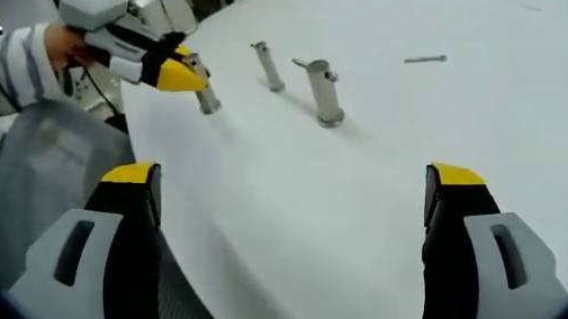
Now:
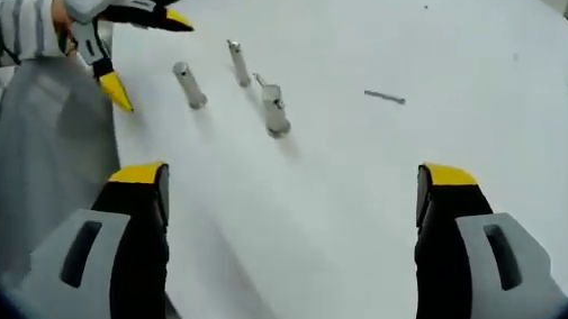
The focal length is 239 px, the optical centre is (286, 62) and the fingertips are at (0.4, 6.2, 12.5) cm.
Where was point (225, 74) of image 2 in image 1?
[254, 87]
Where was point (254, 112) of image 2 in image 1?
[298, 111]
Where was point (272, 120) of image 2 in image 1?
[324, 108]
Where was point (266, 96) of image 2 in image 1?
[312, 74]
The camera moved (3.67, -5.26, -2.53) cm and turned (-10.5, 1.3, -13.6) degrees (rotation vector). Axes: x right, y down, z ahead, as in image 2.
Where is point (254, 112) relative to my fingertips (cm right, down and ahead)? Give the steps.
Match in image 1: (298, 111)
Lens distortion: small
Corrected for the turn = (298, 111) rotated by (10.5, -1.3, 13.6) degrees = (286, 68)
Parallax in y = 68 - 112 = -44 px
Pixels from centre = 68 - 62 = 6 px
Depth = (focal length * move down - pixels from centre * move ahead) / parallax = (239 * (-5.26) - 6 * (-2.53)) / (-44) = (-1257.14 - (-15.18)) / (-44) = -1241.96 / (-44) = 28.2 cm
Right of the camera ~ -3.8 cm
Down from the camera ~ 6.1 cm
Offset = (right, down, depth) - fingertips = (-3.8, 6.1, 28.2) - (0.4, 6.2, 12.5) = (-4.2, -0.1, 15.7) cm
Between the fingers? no
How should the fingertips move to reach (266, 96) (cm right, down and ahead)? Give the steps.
Match in image 1: (312, 74)
Lens distortion: small
Corrected for the turn = (312, 74) rotated by (10.5, -1.3, 13.6) degrees = (308, 36)
Parallax in y = 36 - 96 = -60 px
Pixels from centre = 36 - 62 = -26 px
Depth = (focal length * move down - pixels from centre * move ahead) / parallax = (239 * (-5.26) - (-26) * (-2.53)) / (-60) = (-1257.14 - 65.78) / (-60) = -1322.92 / (-60) = 22.0 cm
Right of the camera = (x - centre x) * depth / focal length = (266 - 286) * 22.0 / 239 = -1.8 cm
Down from the camera = (y - centre y) * depth / focal length = (96 - 62) * 22.0 / 239 = 3.1 cm
Offset = (right, down, depth) - fingertips = (-1.8, 3.1, 22.0) - (0.4, 6.2, 12.5) = (-2.2, -3.1, 9.5) cm
Between the fingers? no
